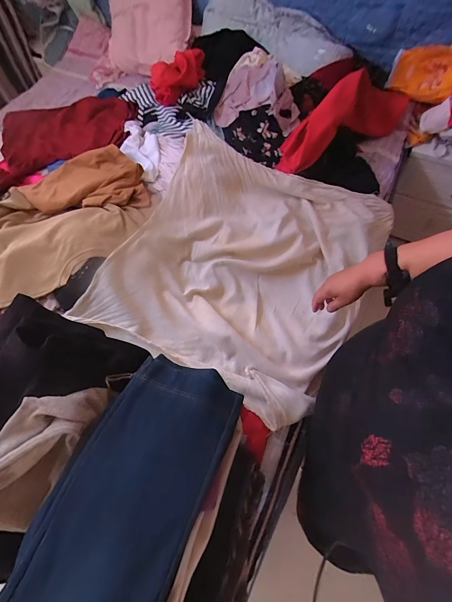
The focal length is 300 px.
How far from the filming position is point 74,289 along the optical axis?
2.904 feet

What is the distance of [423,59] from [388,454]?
171.9 cm

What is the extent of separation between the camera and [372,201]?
3.682ft

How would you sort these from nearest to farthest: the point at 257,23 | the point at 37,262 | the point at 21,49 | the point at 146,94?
the point at 37,262 → the point at 146,94 → the point at 257,23 → the point at 21,49

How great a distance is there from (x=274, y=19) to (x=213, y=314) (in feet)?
5.058

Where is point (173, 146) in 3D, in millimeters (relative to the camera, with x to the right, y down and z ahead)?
(-204, -598, 1152)

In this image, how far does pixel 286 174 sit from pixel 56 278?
2.806 feet

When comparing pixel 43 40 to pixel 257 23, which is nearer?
pixel 257 23

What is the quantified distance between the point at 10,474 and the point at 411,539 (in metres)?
0.650

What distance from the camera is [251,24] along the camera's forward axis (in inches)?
59.91

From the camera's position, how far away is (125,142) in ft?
3.993

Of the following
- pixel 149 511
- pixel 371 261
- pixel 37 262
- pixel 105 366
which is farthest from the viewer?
pixel 37 262

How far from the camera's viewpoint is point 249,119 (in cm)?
122.8

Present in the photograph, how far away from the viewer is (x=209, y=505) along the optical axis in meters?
0.521

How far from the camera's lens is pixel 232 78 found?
1.297 metres

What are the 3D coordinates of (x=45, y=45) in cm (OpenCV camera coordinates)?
(-119.6, -169.8, 198.0)

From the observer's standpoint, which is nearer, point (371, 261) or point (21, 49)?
point (371, 261)

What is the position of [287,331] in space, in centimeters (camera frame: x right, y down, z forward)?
(18.3, 9.0, 88.3)

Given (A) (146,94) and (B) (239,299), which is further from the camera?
(A) (146,94)

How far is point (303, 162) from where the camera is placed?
1057 millimetres

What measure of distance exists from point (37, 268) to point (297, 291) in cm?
79.6

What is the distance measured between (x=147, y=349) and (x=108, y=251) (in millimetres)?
341

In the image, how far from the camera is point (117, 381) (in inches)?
27.82
